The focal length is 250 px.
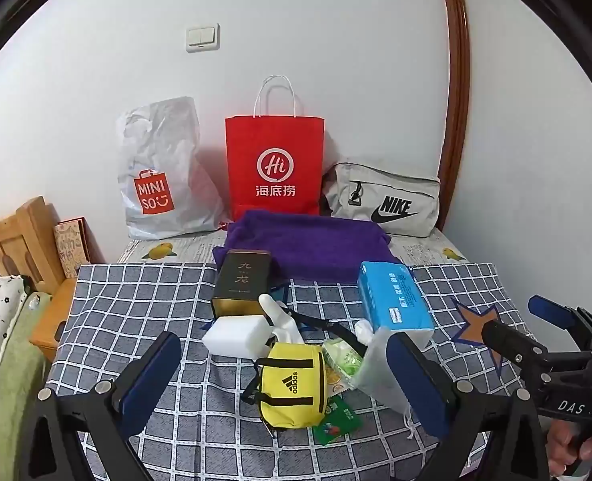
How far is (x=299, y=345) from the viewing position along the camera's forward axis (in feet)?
0.918

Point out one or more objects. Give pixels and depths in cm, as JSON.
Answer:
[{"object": "red paper bag", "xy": [274, 166], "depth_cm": 56.6}, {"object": "checked cloth", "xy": [136, 306], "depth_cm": 35.6}, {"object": "yellow pouch", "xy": [293, 385], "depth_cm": 24.4}, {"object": "plastic bag", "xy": [160, 173], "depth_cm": 44.3}, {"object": "purple towel", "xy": [309, 242], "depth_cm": 56.5}, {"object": "white foam block", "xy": [236, 336], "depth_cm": 26.7}]

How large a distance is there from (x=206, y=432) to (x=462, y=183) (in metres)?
0.957

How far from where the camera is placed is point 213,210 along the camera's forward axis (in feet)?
1.882

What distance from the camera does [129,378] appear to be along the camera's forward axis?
60 millimetres

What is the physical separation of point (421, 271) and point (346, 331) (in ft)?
0.873

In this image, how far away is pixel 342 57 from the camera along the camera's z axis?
0.552m

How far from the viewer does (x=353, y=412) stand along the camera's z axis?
0.782ft

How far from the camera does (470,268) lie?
1.623ft

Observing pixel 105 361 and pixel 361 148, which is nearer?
pixel 105 361

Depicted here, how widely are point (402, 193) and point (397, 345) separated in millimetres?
595

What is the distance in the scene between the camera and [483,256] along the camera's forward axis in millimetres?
638

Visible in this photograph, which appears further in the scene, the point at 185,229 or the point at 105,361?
the point at 185,229

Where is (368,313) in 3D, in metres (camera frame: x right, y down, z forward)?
(0.115, 0.113, 0.365)

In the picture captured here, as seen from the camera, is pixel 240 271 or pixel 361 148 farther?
pixel 361 148

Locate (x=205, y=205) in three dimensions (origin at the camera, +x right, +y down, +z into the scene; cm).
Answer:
(-21.0, -8.6, 54.4)

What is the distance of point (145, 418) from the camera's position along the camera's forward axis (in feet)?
0.190

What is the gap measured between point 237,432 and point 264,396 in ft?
0.180
